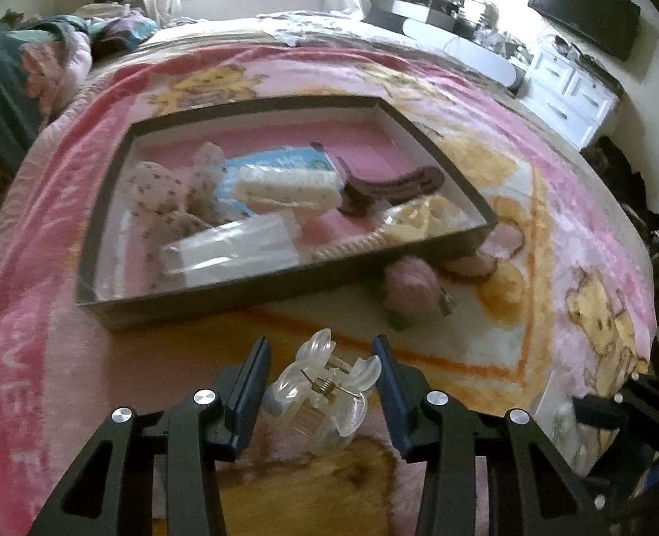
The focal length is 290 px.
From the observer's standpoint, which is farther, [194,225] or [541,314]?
[541,314]

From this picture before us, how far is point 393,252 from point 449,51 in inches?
83.08

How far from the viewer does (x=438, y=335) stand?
17.6 centimetres

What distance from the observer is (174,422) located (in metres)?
0.061

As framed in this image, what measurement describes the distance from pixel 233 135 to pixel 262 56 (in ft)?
1.217

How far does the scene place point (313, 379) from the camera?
92 mm

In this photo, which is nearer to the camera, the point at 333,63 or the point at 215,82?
the point at 215,82

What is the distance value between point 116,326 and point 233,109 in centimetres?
25.0

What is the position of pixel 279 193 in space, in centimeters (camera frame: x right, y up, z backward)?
(-3.3, 5.0, -18.5)

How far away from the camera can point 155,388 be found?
0.429 feet

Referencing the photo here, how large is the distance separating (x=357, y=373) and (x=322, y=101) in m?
0.310

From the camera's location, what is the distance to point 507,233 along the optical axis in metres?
0.258

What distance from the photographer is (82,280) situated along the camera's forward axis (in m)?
0.125

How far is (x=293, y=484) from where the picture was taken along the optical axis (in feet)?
0.368

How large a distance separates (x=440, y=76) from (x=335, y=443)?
2.724ft

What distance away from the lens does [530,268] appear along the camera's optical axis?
23.3cm

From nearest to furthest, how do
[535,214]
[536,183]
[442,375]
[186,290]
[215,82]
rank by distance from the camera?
[186,290] → [442,375] → [535,214] → [536,183] → [215,82]

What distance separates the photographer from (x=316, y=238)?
0.209 m

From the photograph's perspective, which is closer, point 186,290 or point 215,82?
point 186,290

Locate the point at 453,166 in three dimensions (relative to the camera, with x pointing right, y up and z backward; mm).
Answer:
(117, 96, -238)

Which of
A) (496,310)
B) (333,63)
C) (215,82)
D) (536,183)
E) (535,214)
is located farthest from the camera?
(333,63)

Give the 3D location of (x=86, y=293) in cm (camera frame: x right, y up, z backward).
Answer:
(-14.6, -1.4, -12.6)

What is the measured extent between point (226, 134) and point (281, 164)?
0.089 m
